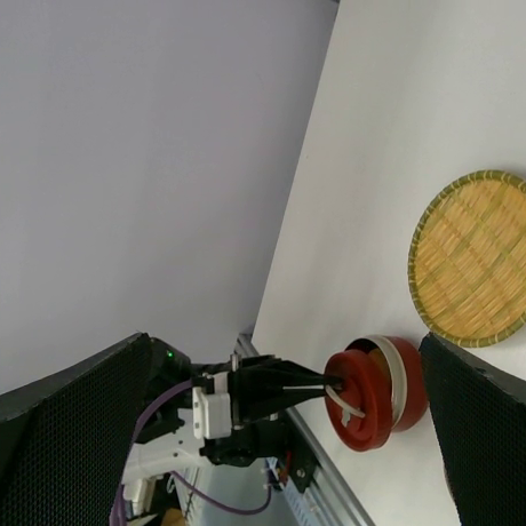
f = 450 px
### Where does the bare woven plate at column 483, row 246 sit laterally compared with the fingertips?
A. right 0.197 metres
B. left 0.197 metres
A

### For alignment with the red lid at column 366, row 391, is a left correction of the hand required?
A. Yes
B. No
B

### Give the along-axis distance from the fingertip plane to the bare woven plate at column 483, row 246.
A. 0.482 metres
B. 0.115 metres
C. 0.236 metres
C

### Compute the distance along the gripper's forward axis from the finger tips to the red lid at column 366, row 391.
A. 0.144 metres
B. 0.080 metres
A

